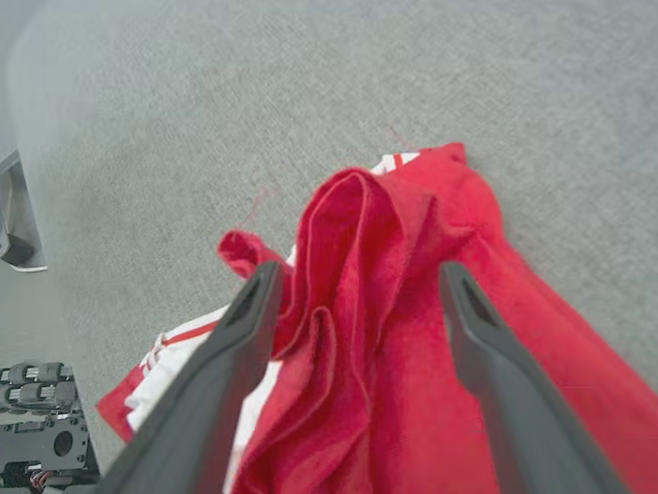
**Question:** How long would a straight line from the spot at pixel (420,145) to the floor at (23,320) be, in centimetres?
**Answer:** 80.3 centimetres

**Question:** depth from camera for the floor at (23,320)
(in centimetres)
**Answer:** 71.4 centimetres

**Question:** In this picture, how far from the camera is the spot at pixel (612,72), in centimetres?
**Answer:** 17.3 centimetres

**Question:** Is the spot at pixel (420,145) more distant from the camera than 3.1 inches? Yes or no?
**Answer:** yes

